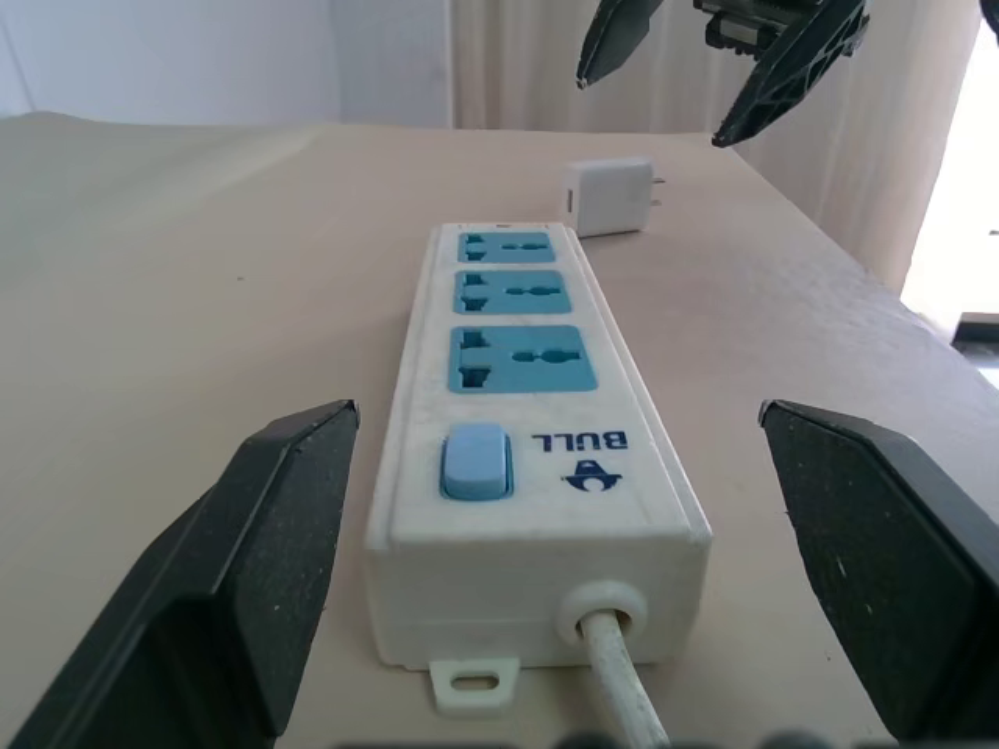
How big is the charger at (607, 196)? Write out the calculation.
Actual span ≈ 5.0 cm
Opposite edges: (563, 200), (652, 193)
Span in the image = √((652 − 563)² + (200 − 193)²) = 89 px
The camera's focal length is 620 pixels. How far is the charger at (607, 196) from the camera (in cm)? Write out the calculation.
Depth = focal length × actual span / span in the image = 620 × 5.0 / 89 = 34.8 cm
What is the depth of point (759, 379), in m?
0.208
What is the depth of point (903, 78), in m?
1.024
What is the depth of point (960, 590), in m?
0.059
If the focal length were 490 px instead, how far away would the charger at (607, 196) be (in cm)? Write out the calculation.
Depth = focal length × actual span / span in the image = 490 × 5.0 / 89 = 27.5 cm
